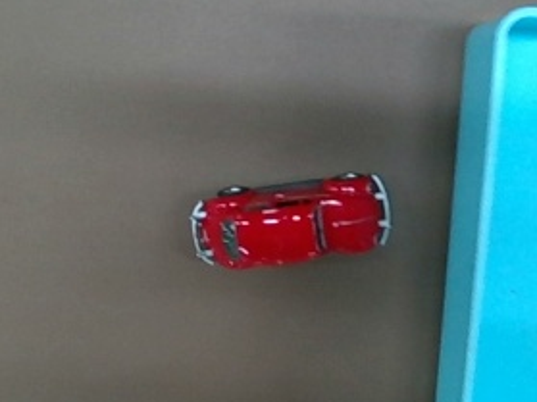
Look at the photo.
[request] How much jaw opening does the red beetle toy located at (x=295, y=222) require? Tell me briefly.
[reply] The red beetle toy located at (x=295, y=222): about 4.7 centimetres.
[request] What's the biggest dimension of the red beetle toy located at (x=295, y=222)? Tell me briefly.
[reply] Estimated 11.6 centimetres.
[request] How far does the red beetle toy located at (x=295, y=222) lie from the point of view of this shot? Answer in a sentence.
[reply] The depth is 42.3 centimetres.
